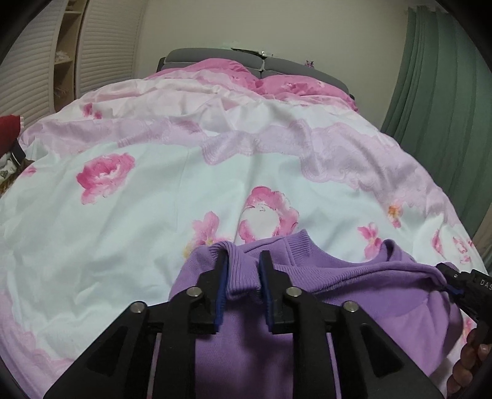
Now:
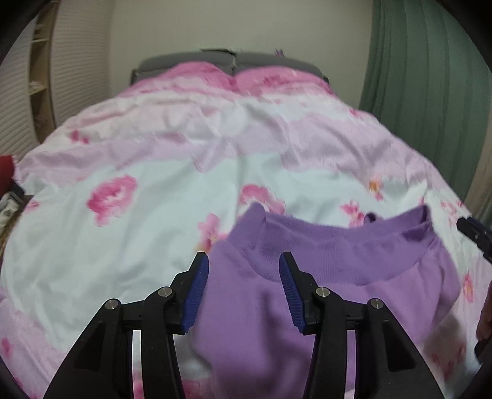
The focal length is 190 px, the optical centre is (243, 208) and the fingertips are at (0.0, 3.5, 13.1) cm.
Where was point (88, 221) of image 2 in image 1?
[73, 195]
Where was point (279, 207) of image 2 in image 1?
[292, 217]
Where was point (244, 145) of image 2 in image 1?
[262, 143]
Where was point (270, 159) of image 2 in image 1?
[288, 162]
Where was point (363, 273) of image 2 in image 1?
[374, 304]
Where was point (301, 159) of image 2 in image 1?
[322, 168]
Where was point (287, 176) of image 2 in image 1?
[305, 184]
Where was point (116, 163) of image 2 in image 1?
[119, 140]
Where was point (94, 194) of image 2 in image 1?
[87, 168]
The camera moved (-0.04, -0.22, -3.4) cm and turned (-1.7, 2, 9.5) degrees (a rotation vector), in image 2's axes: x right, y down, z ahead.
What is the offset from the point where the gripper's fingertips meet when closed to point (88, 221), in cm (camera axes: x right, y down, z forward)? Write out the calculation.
Match in image 1: (73, 195)
Lens distortion: too large to triangulate
Depth ≈ 16.3 cm
Right of the camera ≈ -17.8 cm
Down from the camera ≈ 1.4 cm
Offset = (right, down, depth) - fingertips = (-17.8, 1.4, 16.3) - (0.0, 3.5, 13.1) = (-17.8, -2.1, 3.2) cm
Between the fingers? no
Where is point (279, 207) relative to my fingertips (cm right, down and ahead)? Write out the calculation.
Match in image 1: (292, 217)
Lens distortion: small
Corrected for the turn = (292, 217) rotated by (1.7, -2, -9.5) degrees = (285, 204)
Shift in x = 285 - 279 = 6 px, too small to triangulate
Depth ≈ 21.7 cm
Right of the camera = (x - centre x) · depth / focal length = (279 - 243) · 21.7 / 190 = 4.1 cm
Down from the camera = (y - centre y) · depth / focal length = (207 - 208) · 21.7 / 190 = -0.1 cm
Offset = (right, down, depth) - fingertips = (4.1, -0.1, 21.7) - (0.0, 3.5, 13.1) = (4.1, -3.6, 8.6) cm
Between the fingers? no
